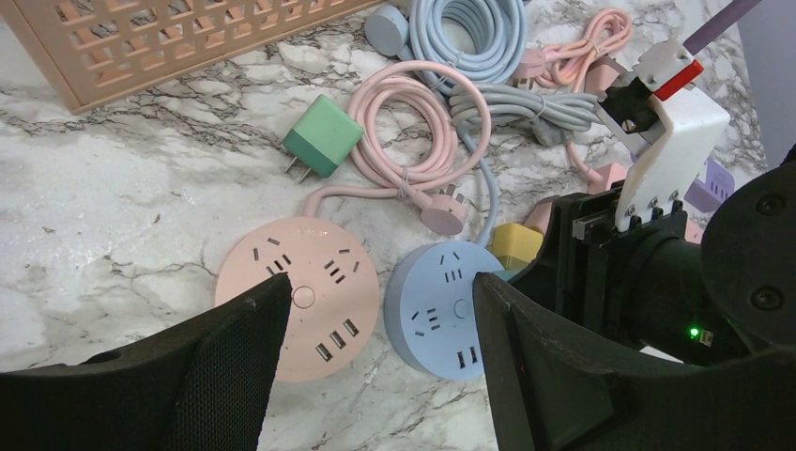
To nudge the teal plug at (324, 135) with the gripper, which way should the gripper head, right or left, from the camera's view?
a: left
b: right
a: left
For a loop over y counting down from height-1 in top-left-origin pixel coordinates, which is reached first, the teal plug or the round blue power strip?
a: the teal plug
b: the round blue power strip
b: the round blue power strip
